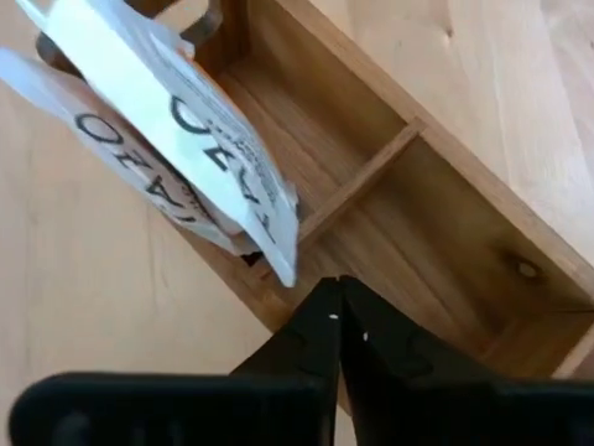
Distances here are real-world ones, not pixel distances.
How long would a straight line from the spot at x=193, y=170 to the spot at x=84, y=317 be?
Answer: I'd say 0.096 m.
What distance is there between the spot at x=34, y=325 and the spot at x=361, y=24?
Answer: Just about 0.184 m.
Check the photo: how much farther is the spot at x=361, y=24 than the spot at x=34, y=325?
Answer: Roughly 0.043 m farther from the camera.
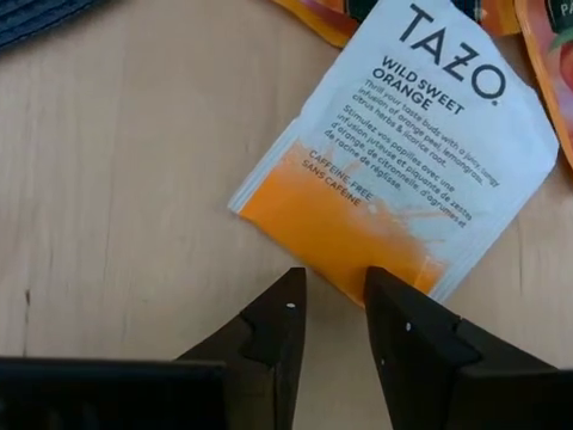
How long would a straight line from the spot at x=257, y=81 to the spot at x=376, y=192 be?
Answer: I'd say 0.046 m.
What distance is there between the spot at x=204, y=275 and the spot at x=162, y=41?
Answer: Just about 0.067 m.
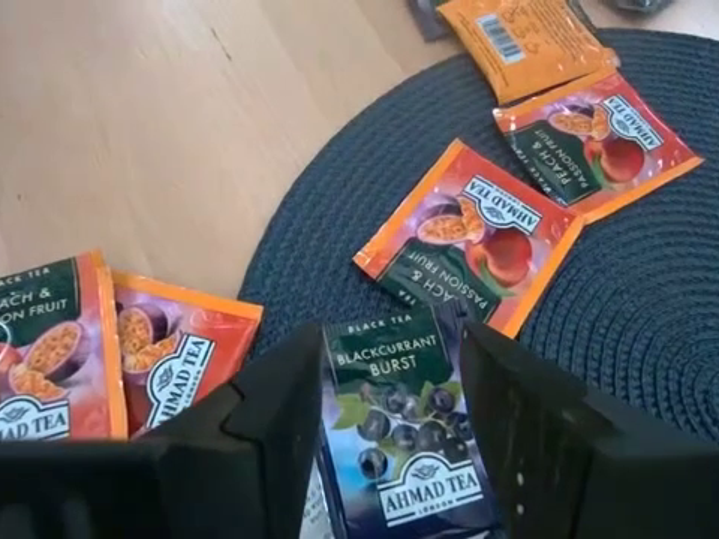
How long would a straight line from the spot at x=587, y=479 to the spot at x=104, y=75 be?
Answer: I'd say 0.246 m.
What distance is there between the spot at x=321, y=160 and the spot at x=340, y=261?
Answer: Just about 0.049 m.
